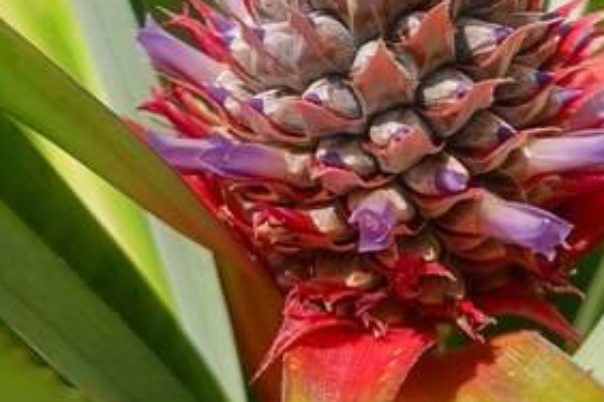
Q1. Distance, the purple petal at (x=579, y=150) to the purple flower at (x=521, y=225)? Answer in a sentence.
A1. The purple petal at (x=579, y=150) and the purple flower at (x=521, y=225) are 0.018 meters apart.

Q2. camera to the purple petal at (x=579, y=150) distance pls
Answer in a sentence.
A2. The distance from the camera to the purple petal at (x=579, y=150) is 0.335 meters.

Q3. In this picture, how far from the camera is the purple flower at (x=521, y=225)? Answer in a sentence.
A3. From where the picture was taken, the purple flower at (x=521, y=225) is about 0.327 meters away.

